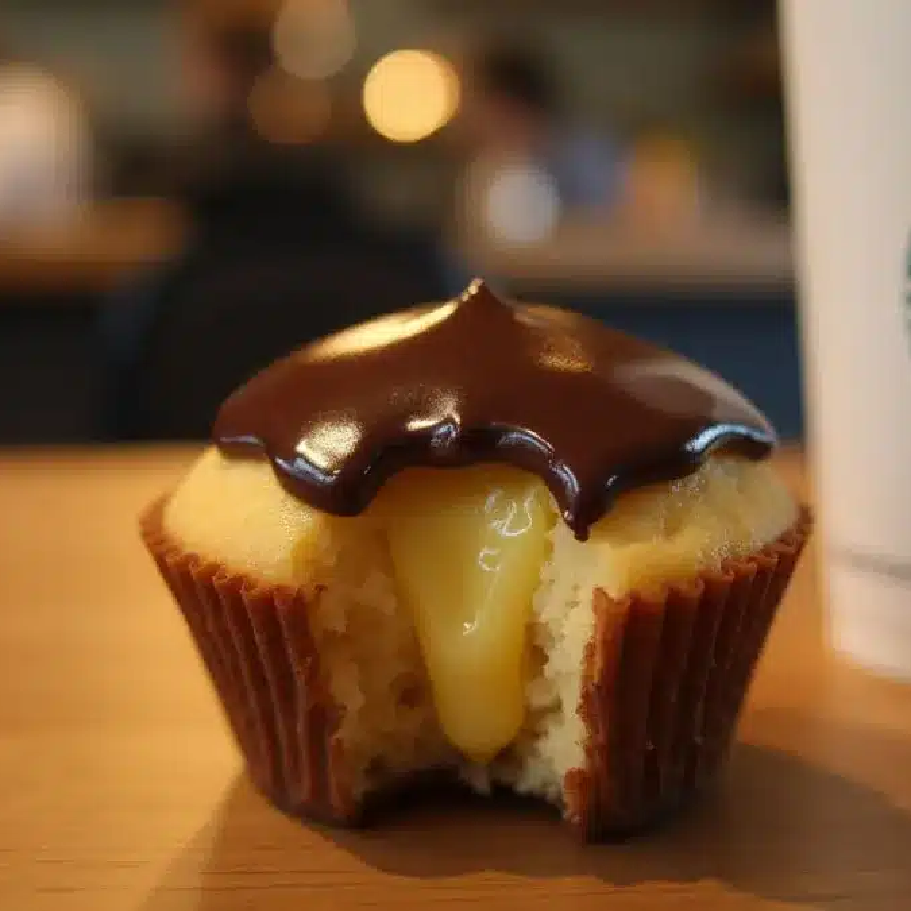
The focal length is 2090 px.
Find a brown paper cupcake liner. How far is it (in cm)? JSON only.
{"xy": [622, 691], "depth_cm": 26.0}
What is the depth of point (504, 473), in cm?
25.9
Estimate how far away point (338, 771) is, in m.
0.262
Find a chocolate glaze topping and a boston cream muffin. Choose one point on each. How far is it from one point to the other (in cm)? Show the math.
Chocolate glaze topping: at (486, 404), depth: about 25.5 cm
Boston cream muffin: at (483, 562), depth: about 26.1 cm
Gap across the image: about 1.9 cm
Depth gap = 26.1 - 25.5 = 0.6 cm
Straight-line distance = sqrt(gap across the image^2 + depth gap^2) = sqrt(1.9^2 + 0.6^2) = 2.0 cm
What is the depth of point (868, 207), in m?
0.309
